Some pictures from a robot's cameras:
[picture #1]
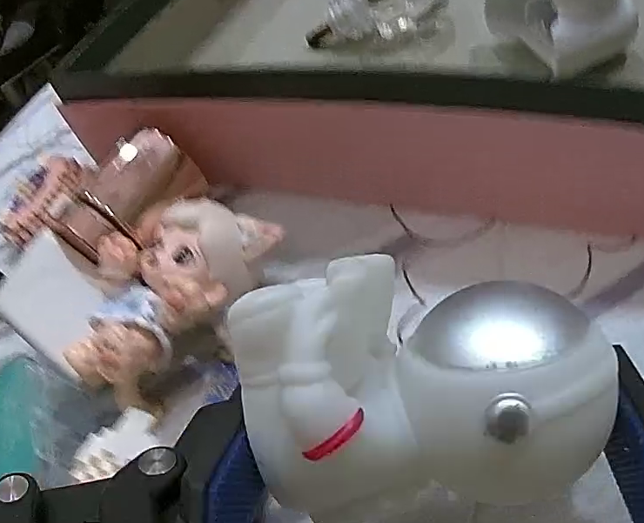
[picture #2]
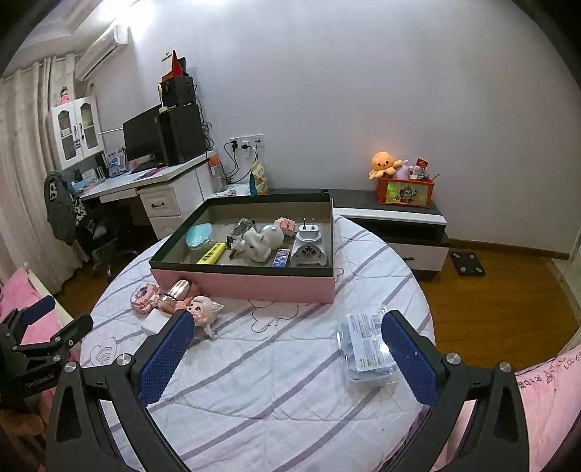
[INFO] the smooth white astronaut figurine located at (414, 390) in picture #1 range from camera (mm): 83
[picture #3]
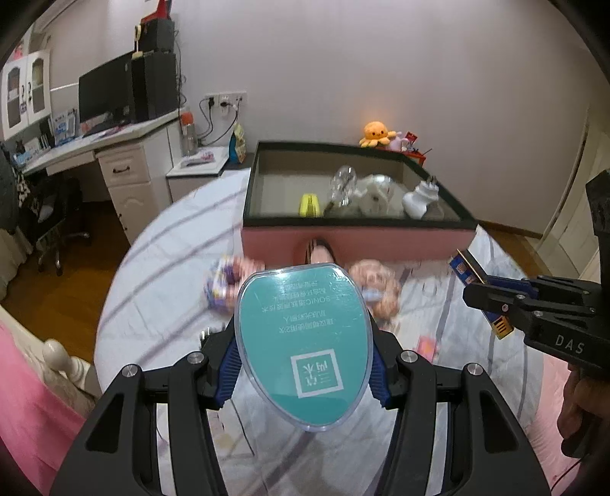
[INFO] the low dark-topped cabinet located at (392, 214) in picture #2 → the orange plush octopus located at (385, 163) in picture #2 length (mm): 294
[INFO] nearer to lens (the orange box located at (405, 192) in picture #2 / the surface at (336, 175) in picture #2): orange box located at (405, 192) in picture #2
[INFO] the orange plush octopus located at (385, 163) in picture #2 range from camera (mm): 1105
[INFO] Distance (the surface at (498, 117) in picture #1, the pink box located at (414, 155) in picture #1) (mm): 33
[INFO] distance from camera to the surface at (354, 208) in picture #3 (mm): 303
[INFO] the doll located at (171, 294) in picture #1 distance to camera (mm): 155
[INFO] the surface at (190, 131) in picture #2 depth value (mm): 1224
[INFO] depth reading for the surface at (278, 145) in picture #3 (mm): 378
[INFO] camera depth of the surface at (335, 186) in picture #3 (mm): 318
